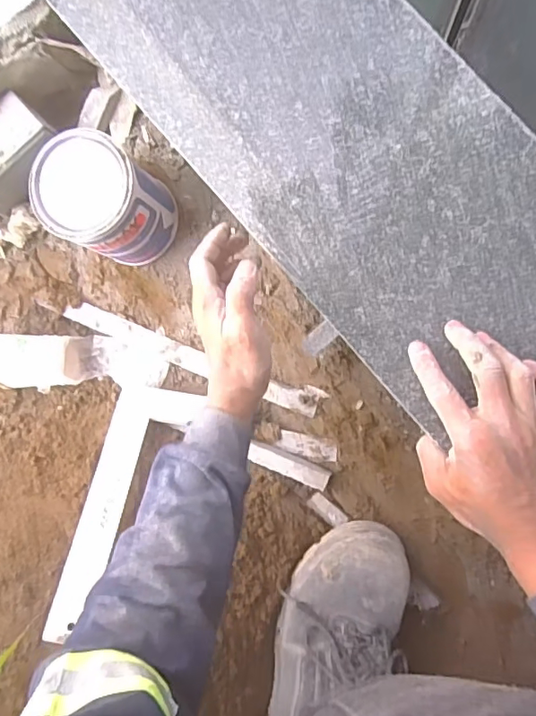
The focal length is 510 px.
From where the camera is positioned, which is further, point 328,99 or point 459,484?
point 328,99

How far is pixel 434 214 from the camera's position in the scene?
40.7cm

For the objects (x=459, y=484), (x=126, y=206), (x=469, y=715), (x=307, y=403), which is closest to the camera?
(x=469, y=715)

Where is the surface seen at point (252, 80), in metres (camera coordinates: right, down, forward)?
(-0.013, -0.232, 0.427)

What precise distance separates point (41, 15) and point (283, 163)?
313 mm

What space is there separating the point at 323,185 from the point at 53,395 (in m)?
0.422

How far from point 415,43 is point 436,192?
121 mm

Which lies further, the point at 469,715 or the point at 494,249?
the point at 494,249

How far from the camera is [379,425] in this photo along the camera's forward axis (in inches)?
21.00

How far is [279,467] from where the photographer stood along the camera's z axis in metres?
0.558

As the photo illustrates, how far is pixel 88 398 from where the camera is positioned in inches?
24.31

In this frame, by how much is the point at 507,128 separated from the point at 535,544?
310 mm

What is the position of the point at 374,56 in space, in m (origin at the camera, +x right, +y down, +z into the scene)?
(0.086, -0.244, 0.414)

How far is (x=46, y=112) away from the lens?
58.1 centimetres

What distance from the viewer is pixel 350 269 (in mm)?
416

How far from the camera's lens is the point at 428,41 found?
40.7 cm

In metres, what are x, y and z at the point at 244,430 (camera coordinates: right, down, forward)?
(-0.019, 0.058, 0.413)

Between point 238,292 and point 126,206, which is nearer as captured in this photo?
point 238,292

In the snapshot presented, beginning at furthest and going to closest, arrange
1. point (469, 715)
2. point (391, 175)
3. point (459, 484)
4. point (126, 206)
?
point (126, 206) → point (391, 175) → point (459, 484) → point (469, 715)

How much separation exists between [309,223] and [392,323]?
0.106 m

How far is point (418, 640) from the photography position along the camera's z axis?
58.9cm

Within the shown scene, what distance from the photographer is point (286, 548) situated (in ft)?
1.805

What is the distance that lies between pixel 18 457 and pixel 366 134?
520 mm
